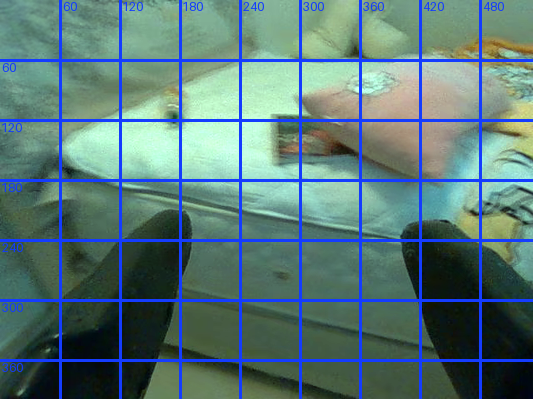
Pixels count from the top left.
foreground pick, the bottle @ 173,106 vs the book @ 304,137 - The book
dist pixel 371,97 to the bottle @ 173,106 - 0.465 meters
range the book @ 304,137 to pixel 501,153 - 0.340 meters
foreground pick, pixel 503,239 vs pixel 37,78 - Pixel 503,239
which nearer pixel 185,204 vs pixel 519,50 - Pixel 185,204
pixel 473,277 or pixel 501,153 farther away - Pixel 501,153
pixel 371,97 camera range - 0.539 meters
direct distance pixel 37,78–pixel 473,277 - 0.918 meters
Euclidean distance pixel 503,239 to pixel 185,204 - 0.541 meters
